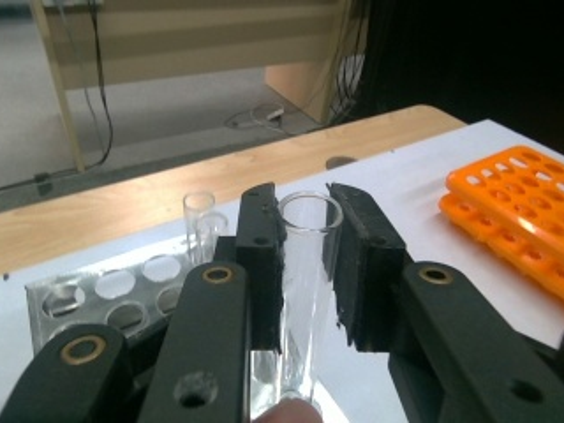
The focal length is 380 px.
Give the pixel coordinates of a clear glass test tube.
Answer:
[305,291]

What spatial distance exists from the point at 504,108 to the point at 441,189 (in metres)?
0.924

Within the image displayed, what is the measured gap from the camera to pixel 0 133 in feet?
5.359

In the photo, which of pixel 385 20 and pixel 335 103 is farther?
pixel 335 103

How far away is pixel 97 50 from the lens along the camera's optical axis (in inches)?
49.47

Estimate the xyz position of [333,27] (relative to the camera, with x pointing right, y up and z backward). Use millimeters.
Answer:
(224, 801, -1668)

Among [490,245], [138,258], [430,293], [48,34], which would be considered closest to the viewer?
[430,293]

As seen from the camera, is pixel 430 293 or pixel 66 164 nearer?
pixel 430 293

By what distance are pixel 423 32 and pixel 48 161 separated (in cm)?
149.4

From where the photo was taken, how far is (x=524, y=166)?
0.364 meters

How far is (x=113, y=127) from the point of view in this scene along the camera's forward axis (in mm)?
1733

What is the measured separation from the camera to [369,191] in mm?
390

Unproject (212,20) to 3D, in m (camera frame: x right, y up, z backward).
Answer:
(-0.259, 0.710, -1.403)

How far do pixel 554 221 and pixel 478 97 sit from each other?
3.451 ft

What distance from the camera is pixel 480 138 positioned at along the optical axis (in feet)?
1.649

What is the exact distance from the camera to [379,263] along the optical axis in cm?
8.0

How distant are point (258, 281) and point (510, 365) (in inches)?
1.83

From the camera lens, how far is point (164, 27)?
1330mm
